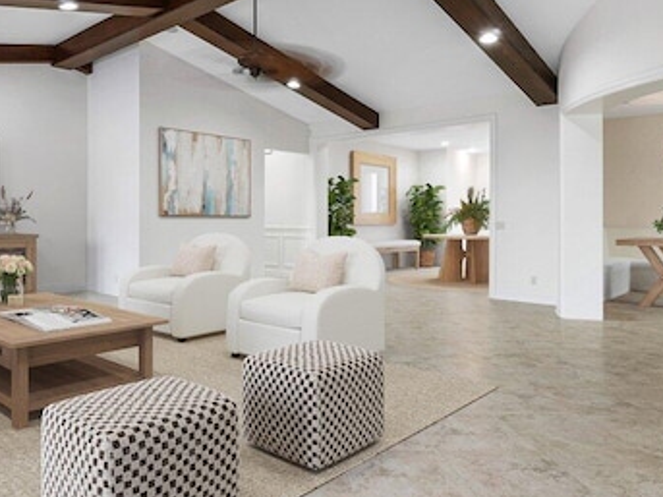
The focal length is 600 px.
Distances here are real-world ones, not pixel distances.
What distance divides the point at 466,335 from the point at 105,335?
3205mm

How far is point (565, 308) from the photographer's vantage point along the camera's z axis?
633cm

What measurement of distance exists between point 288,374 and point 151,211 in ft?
15.8

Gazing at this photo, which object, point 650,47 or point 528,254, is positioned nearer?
point 650,47

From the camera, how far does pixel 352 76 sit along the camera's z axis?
289 inches

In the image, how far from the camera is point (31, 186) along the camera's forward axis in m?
6.80

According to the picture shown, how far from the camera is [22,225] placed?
6.76 m

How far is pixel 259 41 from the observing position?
264 inches

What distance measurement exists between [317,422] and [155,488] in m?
0.80

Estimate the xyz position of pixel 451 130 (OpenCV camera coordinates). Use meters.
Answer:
(1.78, -1.82, 9.33)

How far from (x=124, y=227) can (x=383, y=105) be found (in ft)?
12.3

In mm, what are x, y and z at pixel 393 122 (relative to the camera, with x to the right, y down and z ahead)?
(803, -1712, 8164)

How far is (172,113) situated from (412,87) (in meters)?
2.94

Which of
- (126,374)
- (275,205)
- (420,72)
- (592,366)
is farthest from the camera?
(275,205)

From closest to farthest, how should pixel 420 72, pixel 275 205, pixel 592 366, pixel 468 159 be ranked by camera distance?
1. pixel 592 366
2. pixel 420 72
3. pixel 275 205
4. pixel 468 159

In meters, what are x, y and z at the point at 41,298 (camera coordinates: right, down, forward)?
(-2.07, 0.36, 4.10)

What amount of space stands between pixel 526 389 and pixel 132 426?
8.72 ft

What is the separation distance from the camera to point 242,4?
5.84 meters

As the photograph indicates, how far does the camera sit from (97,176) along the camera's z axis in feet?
23.8

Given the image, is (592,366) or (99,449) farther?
(592,366)

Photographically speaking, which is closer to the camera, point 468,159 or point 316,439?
point 316,439

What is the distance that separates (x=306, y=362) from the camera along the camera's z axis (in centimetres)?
261

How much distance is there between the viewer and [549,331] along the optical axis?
18.3ft
